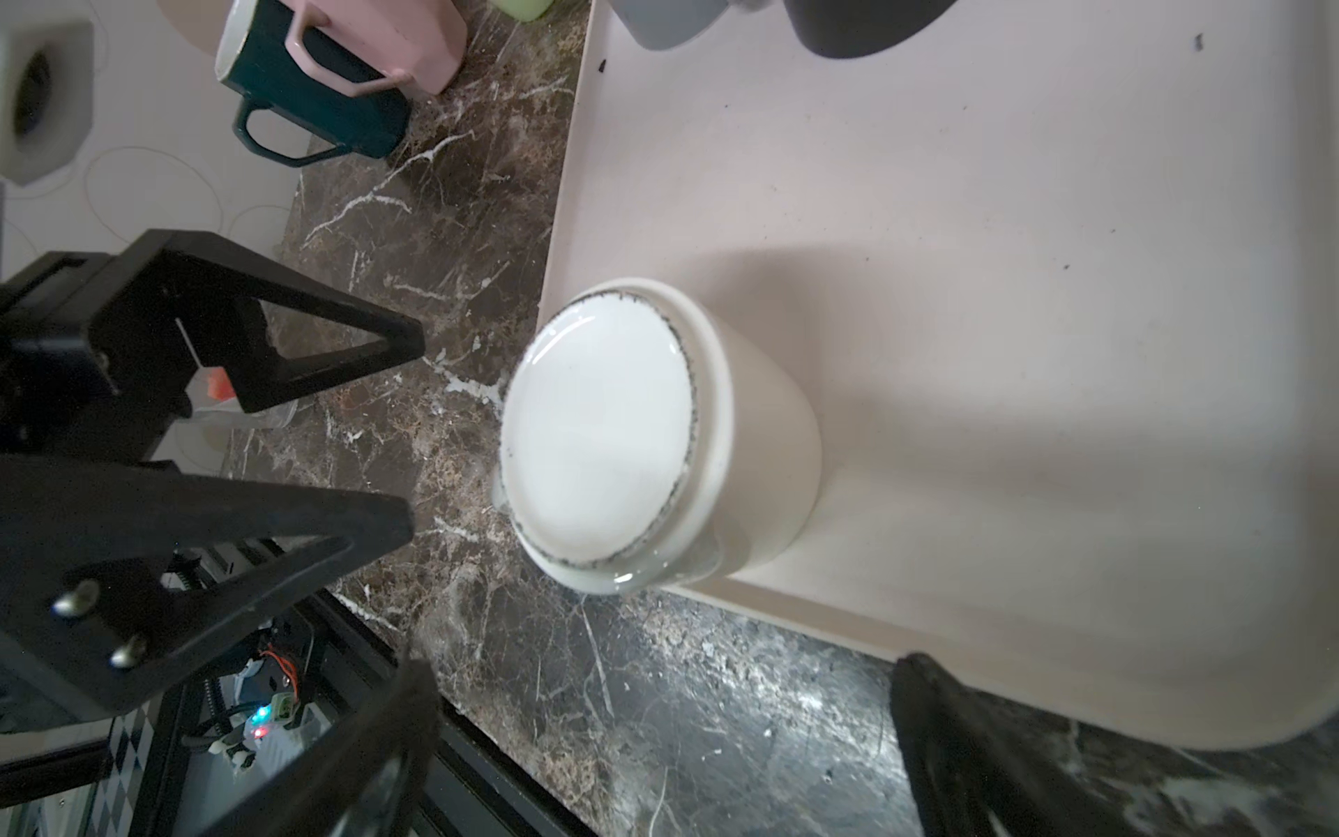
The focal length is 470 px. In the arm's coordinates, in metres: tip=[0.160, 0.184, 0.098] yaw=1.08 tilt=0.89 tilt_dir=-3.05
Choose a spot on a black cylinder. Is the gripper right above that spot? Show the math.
Black cylinder: at (839, 27)
Where the gripper would land: (791, 625)
Gap right in the picture ≈ 0.034 m
Gap up in the picture ≈ 0.205 m
Picture right, in the arm's axes = (cos(yaw), sin(yaw)) = (cos(1.08), sin(1.08)) = (0.471, 0.882)
Picture up, in the arm's axes = (-sin(yaw), cos(yaw)) = (-0.882, 0.471)
Move = gap right * picture right + gap up * picture up = 0.034 * (0.471, 0.882) + 0.205 * (-0.882, 0.471) = (-0.165, 0.127) m
New position = tip + move = (0.160, 0.184) + (-0.165, 0.127) = (-0.005, 0.311) m
Length of the move = sqrt((-0.165)^2 + 0.127^2) = 0.208 m
Lined up (within 0.02 m)? 0.208 >= 0.02, so no
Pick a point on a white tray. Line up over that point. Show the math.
White tray: at (1011, 222)
Where the gripper would land: (791, 625)
Gap right in the picture ≈ 0.077 m
Gap up in the picture ≈ 0.119 m
Picture right, in the arm's axes = (cos(yaw), sin(yaw)) = (cos(1.08), sin(1.08)) = (0.471, 0.882)
Picture up, in the arm's axes = (-sin(yaw), cos(yaw)) = (-0.882, 0.471)
Move = gap right * picture right + gap up * picture up = 0.077 * (0.471, 0.882) + 0.119 * (-0.882, 0.471) = (-0.069, 0.124) m
New position = tip + move = (0.160, 0.184) + (-0.069, 0.124) = (0.091, 0.308) m
Length of the move = sqrt((-0.069)^2 + 0.124^2) = 0.142 m
Lined up before moving (within 0.02 m)? 0.142 >= 0.02, so no
